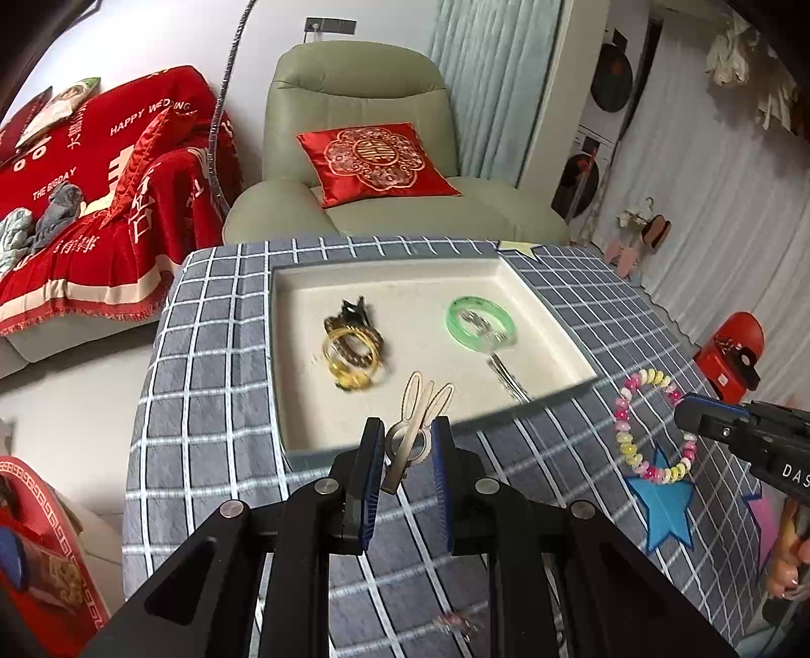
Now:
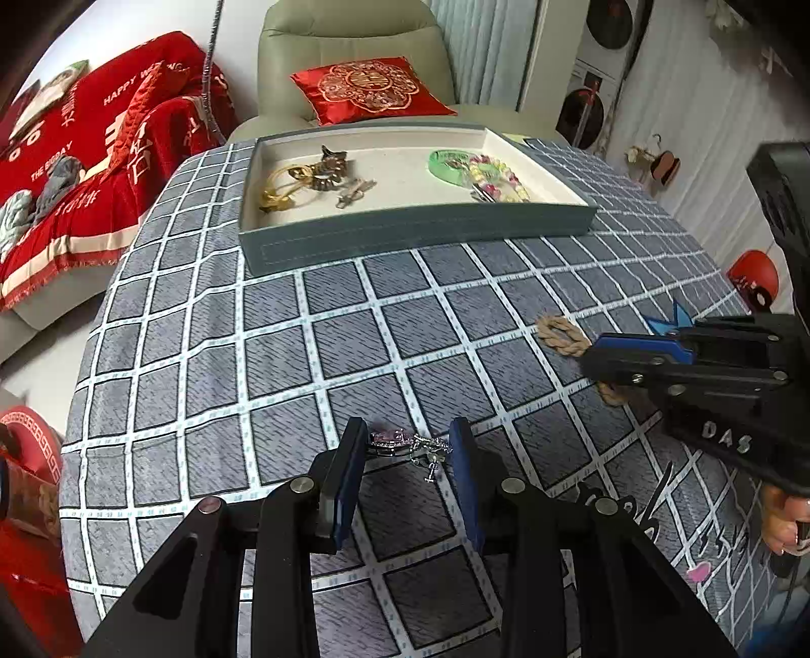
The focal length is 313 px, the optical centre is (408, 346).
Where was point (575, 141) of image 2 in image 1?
[571, 209]
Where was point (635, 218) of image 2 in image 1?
[631, 345]
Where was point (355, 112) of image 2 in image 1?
[360, 190]
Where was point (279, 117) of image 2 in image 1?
[283, 186]
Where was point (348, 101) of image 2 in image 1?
[354, 177]
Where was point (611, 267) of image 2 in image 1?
[603, 428]
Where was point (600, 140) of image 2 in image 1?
[594, 204]
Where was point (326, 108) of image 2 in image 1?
[332, 181]
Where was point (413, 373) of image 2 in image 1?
[440, 570]
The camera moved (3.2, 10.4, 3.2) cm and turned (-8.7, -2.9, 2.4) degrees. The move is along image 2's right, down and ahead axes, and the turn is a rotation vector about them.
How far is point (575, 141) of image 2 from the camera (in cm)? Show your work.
Match in image 1: (571, 209)
Lens distortion: too large to triangulate
Depth ≈ 123.6 cm
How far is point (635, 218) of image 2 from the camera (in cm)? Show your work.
Match in image 1: (631, 345)
Lens distortion: too large to triangulate
Depth ≈ 31.4 cm
